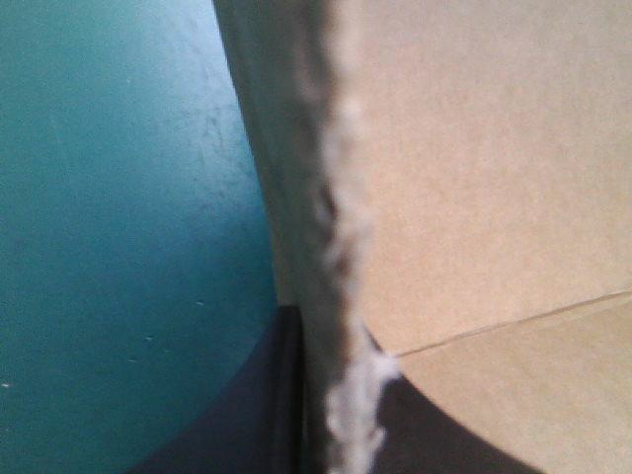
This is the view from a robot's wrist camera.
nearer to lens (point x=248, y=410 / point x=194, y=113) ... point x=248, y=410
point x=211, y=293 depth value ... 9.7 in
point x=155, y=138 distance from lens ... 9.4 in
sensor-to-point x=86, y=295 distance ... 9.3 in
